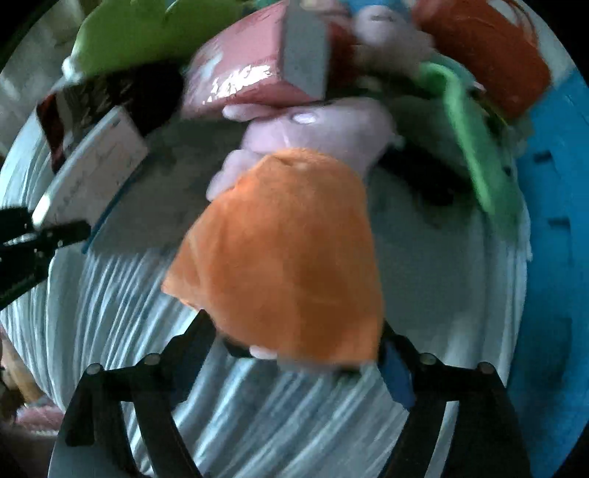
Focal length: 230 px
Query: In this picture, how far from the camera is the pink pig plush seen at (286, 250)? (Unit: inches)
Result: 3.6 inches.
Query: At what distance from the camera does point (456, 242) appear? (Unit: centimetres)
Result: 18.9 centimetres.
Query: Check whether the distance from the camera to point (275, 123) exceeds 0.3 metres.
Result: No.
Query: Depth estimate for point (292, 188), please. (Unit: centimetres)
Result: 9.9 centimetres.
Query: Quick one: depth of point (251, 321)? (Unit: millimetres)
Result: 91 millimetres.
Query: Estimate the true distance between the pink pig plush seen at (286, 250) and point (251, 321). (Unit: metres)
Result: 0.033 metres.
